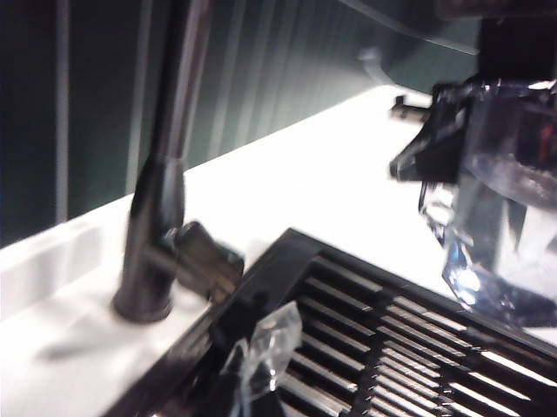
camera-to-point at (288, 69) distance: 0.632 meters.
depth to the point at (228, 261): 0.264 meters.
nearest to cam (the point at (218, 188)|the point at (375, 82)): The point at (218, 188).
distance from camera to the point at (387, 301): 0.466 meters.
